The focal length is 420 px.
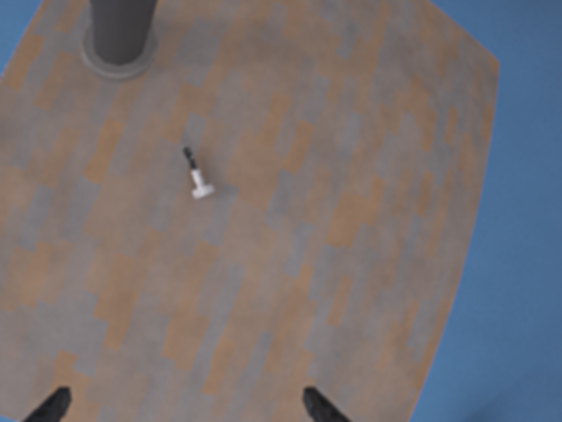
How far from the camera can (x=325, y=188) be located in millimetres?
551

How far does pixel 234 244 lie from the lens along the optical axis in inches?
19.54

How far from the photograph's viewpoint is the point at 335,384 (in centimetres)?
54.8

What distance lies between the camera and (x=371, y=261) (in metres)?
0.58

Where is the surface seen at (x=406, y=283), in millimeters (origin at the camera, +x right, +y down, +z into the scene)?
(188, 103, 603)

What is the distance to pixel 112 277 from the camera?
0.44 meters

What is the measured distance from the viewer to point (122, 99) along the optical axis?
17.69 inches

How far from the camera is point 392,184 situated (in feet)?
1.96

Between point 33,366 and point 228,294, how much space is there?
246 millimetres

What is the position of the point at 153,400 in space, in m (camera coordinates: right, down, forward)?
(-0.147, 0.225, 0.447)

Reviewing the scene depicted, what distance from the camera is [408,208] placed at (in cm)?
60.8
